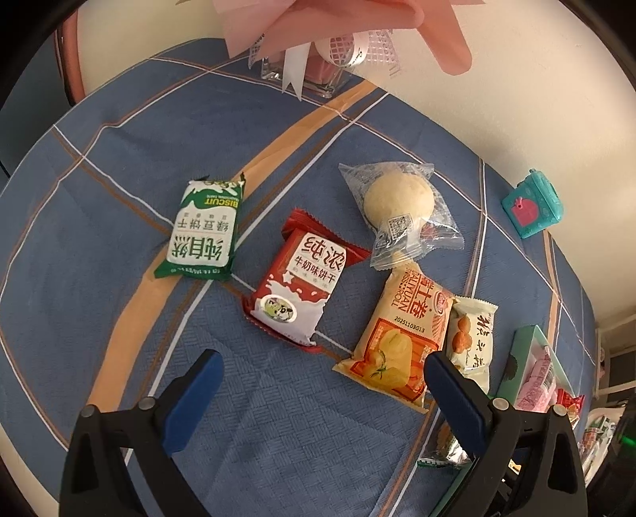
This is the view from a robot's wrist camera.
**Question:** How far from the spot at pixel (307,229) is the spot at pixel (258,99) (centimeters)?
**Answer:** 20.5 cm

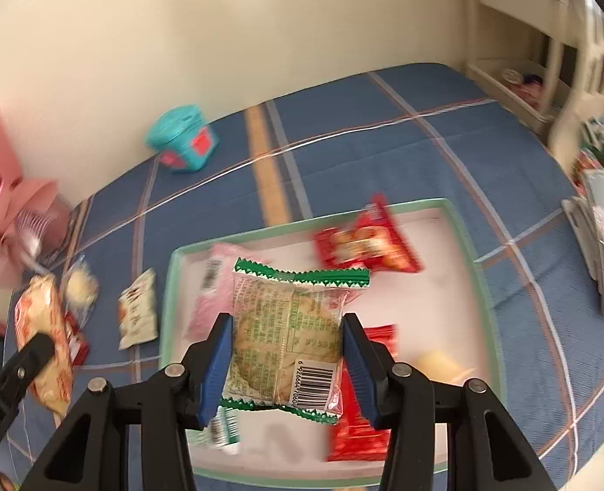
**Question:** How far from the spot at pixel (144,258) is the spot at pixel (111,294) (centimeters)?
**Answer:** 7.9 cm

